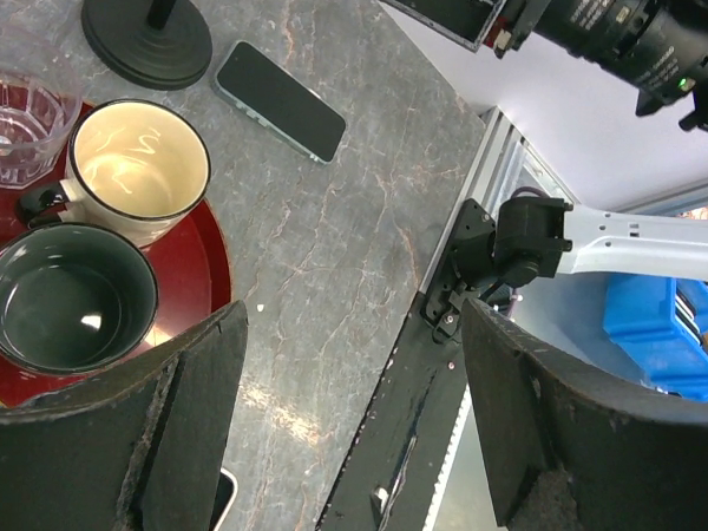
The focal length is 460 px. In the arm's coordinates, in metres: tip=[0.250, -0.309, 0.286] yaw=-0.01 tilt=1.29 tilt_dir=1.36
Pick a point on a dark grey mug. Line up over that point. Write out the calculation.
Dark grey mug: pixel (66, 294)
Where the gripper would land: (166, 372)
Offset right in the picture: about -0.078 m
Offset up in the picture: about 0.049 m
Picture right, in the arm's axes = (cos(yaw), sin(yaw)) = (cos(-0.01), sin(-0.01)) = (1.000, -0.010)
Picture up, in the arm's axes = (-sin(yaw), cos(yaw)) = (0.010, 1.000)
Move = offset right * picture right + offset up * picture up = -0.078 * (1.000, -0.010) + 0.049 * (0.010, 1.000) = (-0.078, 0.050) m
New position = tip + move = (0.250, -0.309) + (-0.078, 0.050) = (0.172, -0.259) m
Length of the move = sqrt((-0.078)^2 + 0.050^2) = 0.093 m
Lined up to begin with (within 0.02 m)? 0.093 >= 0.02, so no
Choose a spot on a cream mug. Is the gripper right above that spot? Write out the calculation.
Cream mug: pixel (137, 164)
Where the gripper would land: (166, 372)
Offset right in the picture: about -0.050 m
Offset up in the picture: about 0.158 m
Picture right, in the arm's axes = (cos(yaw), sin(yaw)) = (cos(-0.01), sin(-0.01)) = (1.000, -0.010)
Picture up, in the arm's axes = (-sin(yaw), cos(yaw)) = (0.010, 1.000)
Move = offset right * picture right + offset up * picture up = -0.050 * (1.000, -0.010) + 0.158 * (0.010, 1.000) = (-0.048, 0.159) m
New position = tip + move = (0.250, -0.309) + (-0.048, 0.159) = (0.202, -0.150) m
Length of the move = sqrt((-0.048)^2 + 0.159^2) = 0.166 m
Lined up (within 0.02 m)? 0.166 >= 0.02, so no
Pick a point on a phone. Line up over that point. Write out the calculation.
Phone: pixel (250, 82)
Where the gripper would land: (166, 372)
Offset right in the picture: about 0.043 m
Offset up in the picture: about 0.291 m
Picture right, in the arm's axes = (cos(yaw), sin(yaw)) = (cos(-0.01), sin(-0.01)) = (1.000, -0.010)
Picture up, in the arm's axes = (-sin(yaw), cos(yaw)) = (0.010, 1.000)
Move = offset right * picture right + offset up * picture up = 0.043 * (1.000, -0.010) + 0.291 * (0.010, 1.000) = (0.046, 0.291) m
New position = tip + move = (0.250, -0.309) + (0.046, 0.291) = (0.296, -0.018) m
Length of the move = sqrt(0.046^2 + 0.291^2) = 0.295 m
Lined up to begin with (within 0.02 m)? 0.295 >= 0.02, so no
